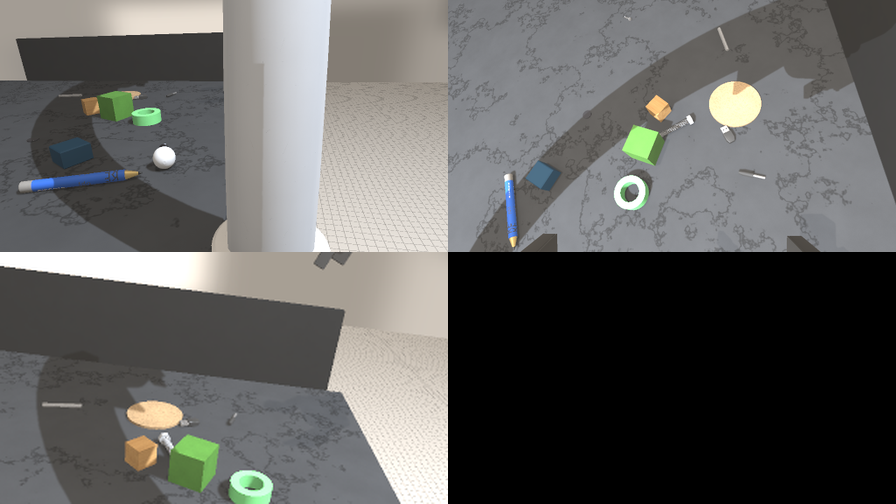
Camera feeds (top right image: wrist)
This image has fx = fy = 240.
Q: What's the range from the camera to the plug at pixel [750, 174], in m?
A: 0.375 m.
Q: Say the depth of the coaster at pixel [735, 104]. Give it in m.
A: 0.430 m.
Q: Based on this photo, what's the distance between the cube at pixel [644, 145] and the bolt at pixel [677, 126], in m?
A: 0.075 m.
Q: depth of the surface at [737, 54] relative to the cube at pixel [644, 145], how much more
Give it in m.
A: 0.088 m.
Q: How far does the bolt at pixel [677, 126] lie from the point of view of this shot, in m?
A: 0.428 m.
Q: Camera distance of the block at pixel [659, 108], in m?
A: 0.427 m.
